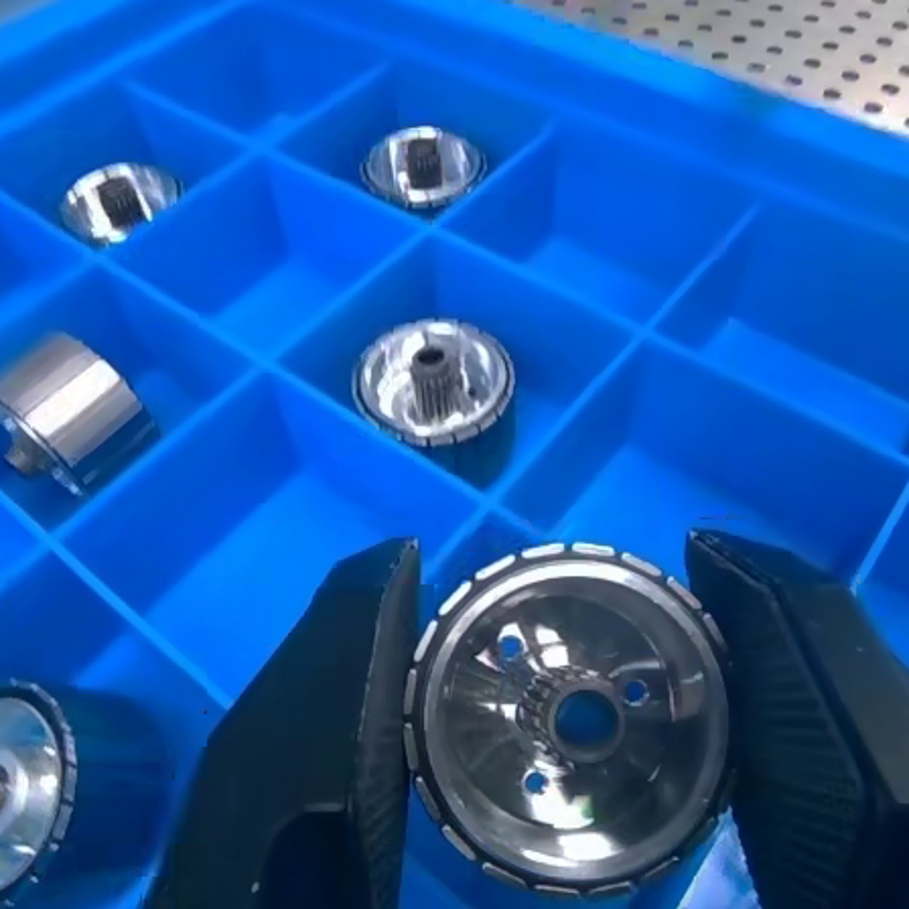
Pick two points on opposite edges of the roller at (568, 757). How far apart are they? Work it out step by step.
Physical size ≈ 3.5 cm
Edges: (568, 544), (568, 895)
Size in the image = 895 - 544 = 351 px
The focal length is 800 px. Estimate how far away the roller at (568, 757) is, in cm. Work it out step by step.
Distance = focal length * physical size / size in the image = 800 * 3.5 / 351 = 8.0 cm
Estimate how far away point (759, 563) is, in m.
0.08
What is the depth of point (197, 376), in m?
0.18
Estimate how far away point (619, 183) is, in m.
0.20
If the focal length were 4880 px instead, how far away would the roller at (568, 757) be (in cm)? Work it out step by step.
Distance = focal length * physical size / size in the image = 4880 * 3.5 / 351 = 48.7 cm
